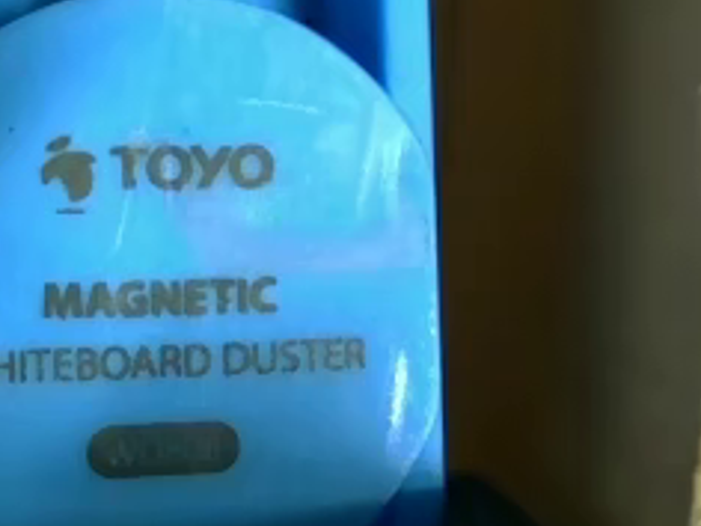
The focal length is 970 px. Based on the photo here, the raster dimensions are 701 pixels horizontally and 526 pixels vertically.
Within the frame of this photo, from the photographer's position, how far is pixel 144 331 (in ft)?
0.251

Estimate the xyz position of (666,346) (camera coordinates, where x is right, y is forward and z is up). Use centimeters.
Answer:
(2.9, 10.0, -0.8)

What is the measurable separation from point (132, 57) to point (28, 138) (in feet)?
0.035

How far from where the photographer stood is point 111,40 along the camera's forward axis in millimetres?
74

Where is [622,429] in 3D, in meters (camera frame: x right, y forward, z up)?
(0.026, 0.106, -0.017)

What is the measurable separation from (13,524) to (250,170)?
0.034m

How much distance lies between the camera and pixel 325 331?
0.264ft

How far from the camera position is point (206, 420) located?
0.256ft

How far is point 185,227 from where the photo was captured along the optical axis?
0.253 feet

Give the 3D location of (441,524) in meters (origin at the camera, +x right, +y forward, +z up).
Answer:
(0.007, 0.088, -0.022)

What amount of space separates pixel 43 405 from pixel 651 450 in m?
0.059

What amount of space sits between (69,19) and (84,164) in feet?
0.039

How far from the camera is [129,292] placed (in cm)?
7.6

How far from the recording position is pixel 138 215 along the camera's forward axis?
76mm

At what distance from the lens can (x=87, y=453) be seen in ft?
0.248

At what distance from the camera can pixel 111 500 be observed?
7.6 centimetres

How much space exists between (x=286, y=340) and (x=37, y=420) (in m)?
0.021
